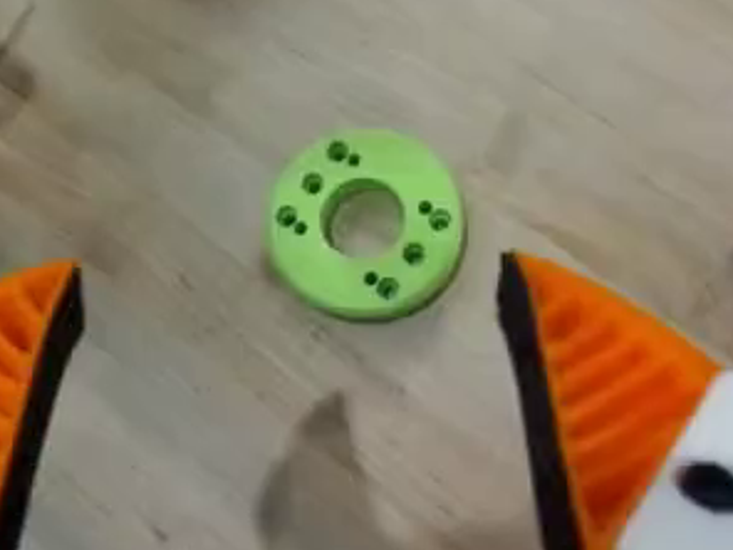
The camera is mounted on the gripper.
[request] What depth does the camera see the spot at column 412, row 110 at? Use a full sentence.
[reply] From the viewpoint of this photo, the spot at column 412, row 110 is 44.1 cm away.
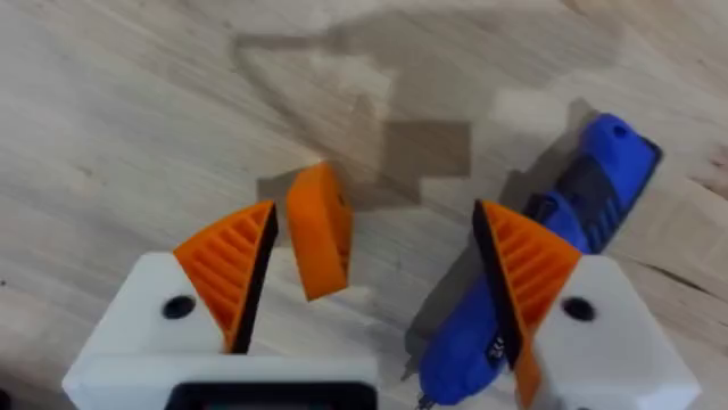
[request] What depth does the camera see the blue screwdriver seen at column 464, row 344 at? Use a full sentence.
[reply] From the viewpoint of this photo, the blue screwdriver seen at column 464, row 344 is 25.2 cm away.
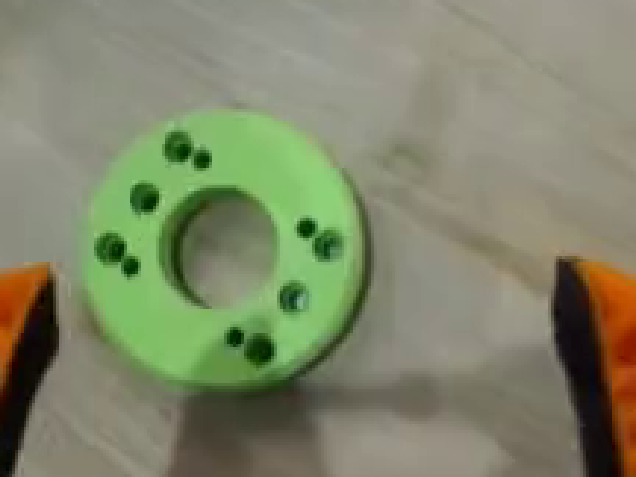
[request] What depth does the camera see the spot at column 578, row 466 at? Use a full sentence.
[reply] From the viewpoint of this photo, the spot at column 578, row 466 is 33.2 cm away.
